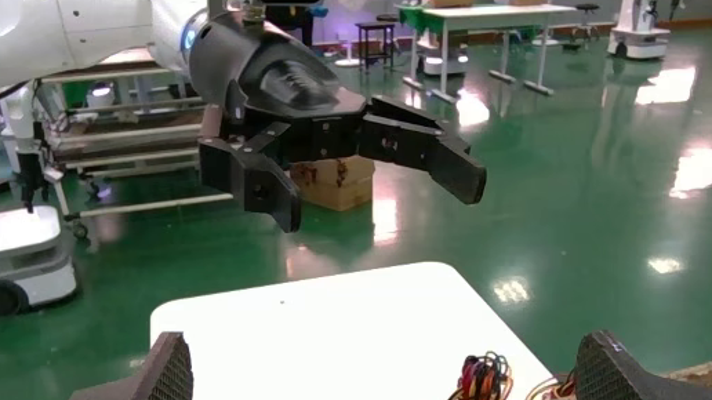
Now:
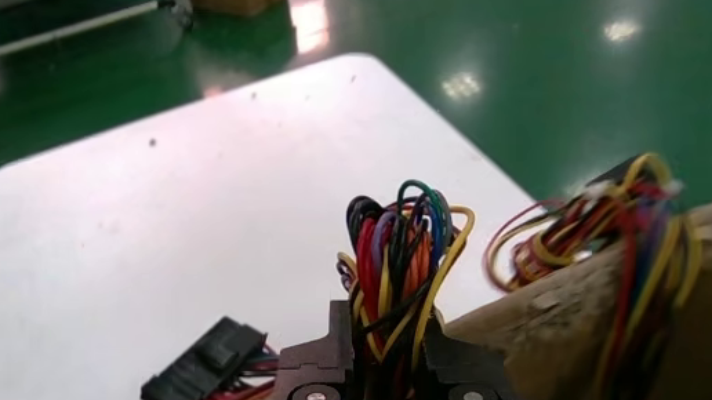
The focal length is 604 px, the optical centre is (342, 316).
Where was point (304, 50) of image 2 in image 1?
[379, 243]
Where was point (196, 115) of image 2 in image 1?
[315, 285]
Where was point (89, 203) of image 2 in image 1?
[235, 336]
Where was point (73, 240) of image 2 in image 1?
[223, 360]
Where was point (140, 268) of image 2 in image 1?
[271, 386]
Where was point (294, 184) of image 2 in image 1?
[387, 346]
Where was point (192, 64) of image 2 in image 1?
[286, 241]
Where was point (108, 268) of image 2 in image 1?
[248, 383]
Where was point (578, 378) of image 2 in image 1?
out of view
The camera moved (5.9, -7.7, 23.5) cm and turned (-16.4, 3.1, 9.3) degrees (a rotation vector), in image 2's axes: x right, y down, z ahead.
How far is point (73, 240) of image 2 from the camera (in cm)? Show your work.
Same point in image 1: (223, 360)
Lens distortion: small
Corrected for the turn = (223, 360) rotated by (16.4, -3.1, -9.3) degrees = (181, 207)
Shift in x = 181 − 73 = 108 px
Pixels from centre = 181 − 342 = -161 px
Depth = (focal length × move right − pixels from centre × move ahead) / shift = (604 × 5.9 − (-161) × 23.5) / 108 = (3563.6 − (-3783.5)) / 108 = 7347.1 / 108 = 68.0 cm
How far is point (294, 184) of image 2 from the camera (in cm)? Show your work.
Same point in image 1: (387, 346)
Lens distortion: small
Corrected for the turn = (387, 346) rotated by (16.4, -3.1, -9.3) degrees = (345, 166)
Shift in x = 345 − 294 = 51 px
Pixels from centre = 345 − 342 = 3 px
Depth = (focal length × move right − pixels from centre × move ahead) / shift = (604 × 5.9 − 3 × 23.5) / 51 = (3563.6 − 70.5) / 51 = 3493.1 / 51 = 68.5 cm
